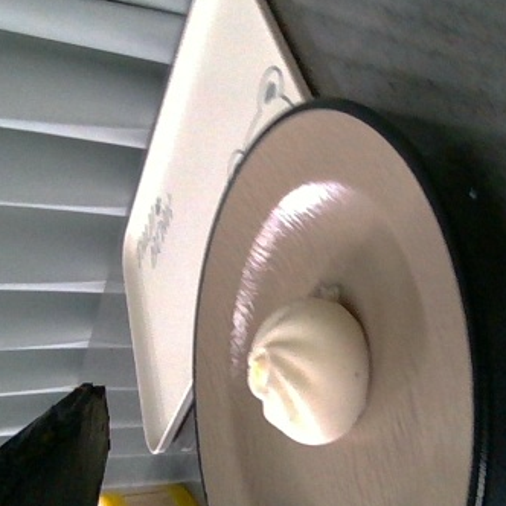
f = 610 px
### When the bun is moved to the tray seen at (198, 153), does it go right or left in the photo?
left

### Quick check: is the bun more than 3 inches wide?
No

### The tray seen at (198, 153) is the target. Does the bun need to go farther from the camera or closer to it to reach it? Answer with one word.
farther

